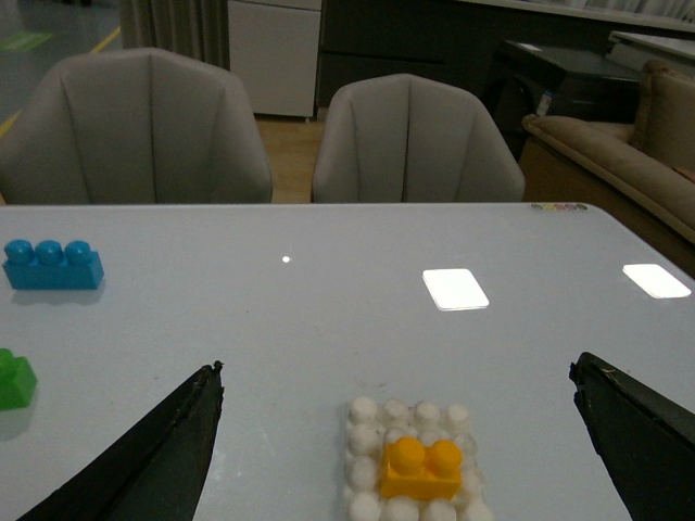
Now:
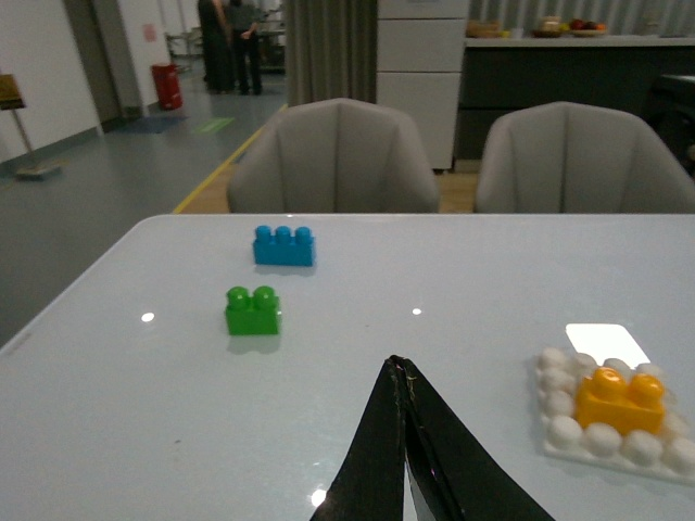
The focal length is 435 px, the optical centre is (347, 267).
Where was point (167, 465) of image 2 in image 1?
out of view
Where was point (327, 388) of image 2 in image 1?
hidden
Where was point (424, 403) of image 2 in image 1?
on the gripper
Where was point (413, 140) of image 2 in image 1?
[243, 109]
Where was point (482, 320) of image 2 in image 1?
[298, 354]
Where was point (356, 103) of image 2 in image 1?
[172, 57]
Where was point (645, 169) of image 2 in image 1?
[480, 153]
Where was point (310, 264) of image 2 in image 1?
[93, 286]
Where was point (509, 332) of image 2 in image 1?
[325, 369]
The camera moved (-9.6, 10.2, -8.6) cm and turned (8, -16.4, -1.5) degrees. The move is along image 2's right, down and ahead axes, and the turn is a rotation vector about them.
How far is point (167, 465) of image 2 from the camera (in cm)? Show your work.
Match in image 1: out of view, so can't triangulate
Depth: about 39.0 cm
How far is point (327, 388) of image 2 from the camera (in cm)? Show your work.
Match in image 1: hidden, so can't triangulate
Depth: about 46.8 cm
